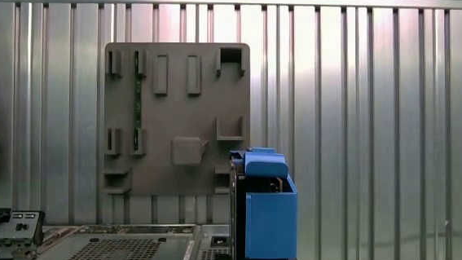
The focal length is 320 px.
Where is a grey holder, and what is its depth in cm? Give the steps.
Location: (177, 106)
Edges: (175, 43), (175, 195)
Span in the image = 195 - 43 = 152 px
Real span ≈ 21.6 cm
Distance from the camera = focal length * real span / span in the image = 320 * 21.6 / 152 = 45.5 cm
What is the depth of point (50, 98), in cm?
46.0
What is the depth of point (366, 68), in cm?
48.0
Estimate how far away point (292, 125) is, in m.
0.475
